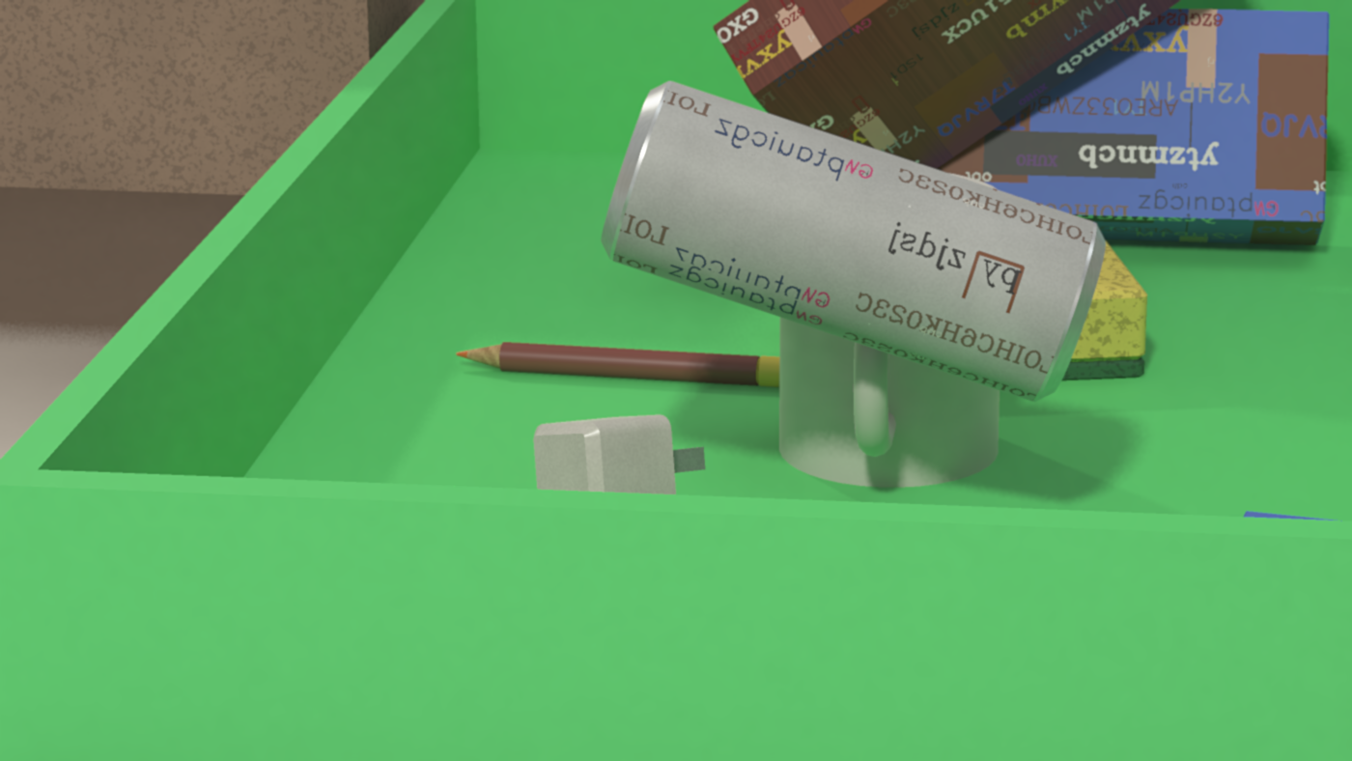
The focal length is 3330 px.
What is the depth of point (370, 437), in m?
1.051
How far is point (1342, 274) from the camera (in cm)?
120.7
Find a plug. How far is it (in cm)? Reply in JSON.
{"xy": [611, 456], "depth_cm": 88.3}
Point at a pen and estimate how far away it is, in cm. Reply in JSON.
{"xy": [630, 363], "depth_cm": 109.8}
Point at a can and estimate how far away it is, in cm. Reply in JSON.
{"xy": [854, 241], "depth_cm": 91.1}
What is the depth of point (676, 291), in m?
1.195
